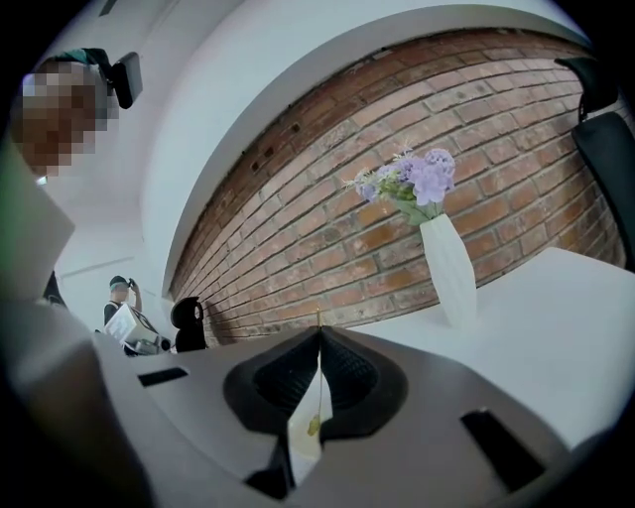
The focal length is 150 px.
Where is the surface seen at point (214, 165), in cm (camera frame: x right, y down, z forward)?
(-37.2, -31.8, 42.7)

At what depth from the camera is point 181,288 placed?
120.8 cm

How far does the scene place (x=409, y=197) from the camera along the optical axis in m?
0.196

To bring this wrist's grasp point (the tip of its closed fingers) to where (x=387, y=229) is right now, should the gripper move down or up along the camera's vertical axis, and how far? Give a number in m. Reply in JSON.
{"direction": "up", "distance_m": 0.113}

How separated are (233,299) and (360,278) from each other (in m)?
0.669

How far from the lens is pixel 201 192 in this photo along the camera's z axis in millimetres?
517

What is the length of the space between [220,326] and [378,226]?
1.161m

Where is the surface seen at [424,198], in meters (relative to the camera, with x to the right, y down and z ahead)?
(0.137, -0.072, 0.165)

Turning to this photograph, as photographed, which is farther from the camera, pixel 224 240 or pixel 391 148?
pixel 224 240

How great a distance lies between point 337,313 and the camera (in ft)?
1.482

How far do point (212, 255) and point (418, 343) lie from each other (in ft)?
3.090

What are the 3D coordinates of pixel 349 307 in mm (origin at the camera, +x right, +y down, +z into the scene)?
(92, 158, 429)

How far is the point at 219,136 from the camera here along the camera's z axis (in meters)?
0.344

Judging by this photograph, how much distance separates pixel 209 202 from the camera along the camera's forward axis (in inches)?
25.92

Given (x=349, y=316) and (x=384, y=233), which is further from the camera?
(x=349, y=316)

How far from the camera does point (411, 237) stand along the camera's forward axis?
1.067 feet

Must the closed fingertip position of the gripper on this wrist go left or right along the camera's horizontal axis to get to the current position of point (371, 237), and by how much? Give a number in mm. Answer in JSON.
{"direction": "right", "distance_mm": 140}

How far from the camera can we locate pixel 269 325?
0.620 metres

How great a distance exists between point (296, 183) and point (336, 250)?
0.784 feet

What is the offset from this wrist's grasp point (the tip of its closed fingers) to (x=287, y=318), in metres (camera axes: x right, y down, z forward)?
(-0.118, 0.202, 0.450)

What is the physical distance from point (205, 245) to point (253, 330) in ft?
1.813

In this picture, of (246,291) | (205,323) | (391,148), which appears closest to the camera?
(391,148)

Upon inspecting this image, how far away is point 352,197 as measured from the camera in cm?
36.8

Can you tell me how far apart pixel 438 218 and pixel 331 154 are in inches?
12.39

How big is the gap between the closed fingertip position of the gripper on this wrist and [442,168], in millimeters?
247

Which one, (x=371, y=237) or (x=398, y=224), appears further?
(x=371, y=237)

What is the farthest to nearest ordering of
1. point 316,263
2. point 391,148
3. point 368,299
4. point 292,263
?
point 292,263
point 316,263
point 368,299
point 391,148
